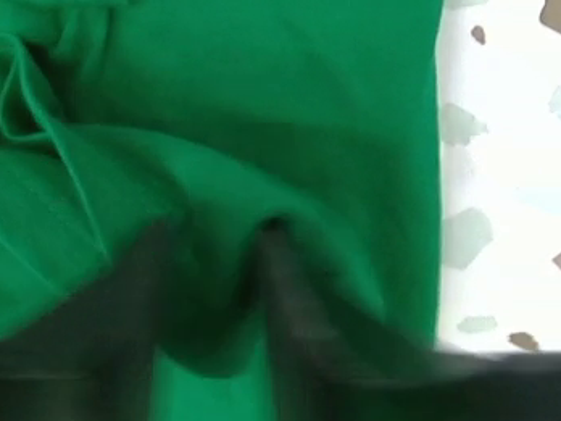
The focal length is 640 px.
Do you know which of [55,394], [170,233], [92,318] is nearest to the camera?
[55,394]

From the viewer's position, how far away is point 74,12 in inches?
6.64

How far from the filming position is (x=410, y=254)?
0.612 ft

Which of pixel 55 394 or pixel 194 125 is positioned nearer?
pixel 55 394

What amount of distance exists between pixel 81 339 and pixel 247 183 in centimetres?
8.6

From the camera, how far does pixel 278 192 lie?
0.532ft

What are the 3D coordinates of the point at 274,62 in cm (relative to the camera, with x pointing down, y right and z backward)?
(-4.1, -0.2, -17.1)

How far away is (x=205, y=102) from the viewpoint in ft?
0.59

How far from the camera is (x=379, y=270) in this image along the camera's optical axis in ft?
0.62

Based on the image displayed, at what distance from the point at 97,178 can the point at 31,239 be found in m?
0.02

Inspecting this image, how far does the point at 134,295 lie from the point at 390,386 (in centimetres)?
6.0

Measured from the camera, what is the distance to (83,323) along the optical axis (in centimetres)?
8.4

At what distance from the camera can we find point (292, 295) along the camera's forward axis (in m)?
0.10

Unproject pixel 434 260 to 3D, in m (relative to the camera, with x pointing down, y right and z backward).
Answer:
(0.014, 0.043, -0.187)

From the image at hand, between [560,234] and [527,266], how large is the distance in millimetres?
13

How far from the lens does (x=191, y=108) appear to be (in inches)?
7.17

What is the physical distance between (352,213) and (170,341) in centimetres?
7.0

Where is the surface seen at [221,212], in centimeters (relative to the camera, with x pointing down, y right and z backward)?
(0.0, -1.4, -15.4)

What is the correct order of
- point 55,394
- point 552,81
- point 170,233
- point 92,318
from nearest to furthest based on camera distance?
1. point 55,394
2. point 92,318
3. point 170,233
4. point 552,81

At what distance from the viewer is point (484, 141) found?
0.18 meters

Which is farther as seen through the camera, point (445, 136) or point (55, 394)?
point (445, 136)

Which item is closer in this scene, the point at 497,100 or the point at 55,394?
the point at 55,394

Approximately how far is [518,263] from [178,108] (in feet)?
0.36
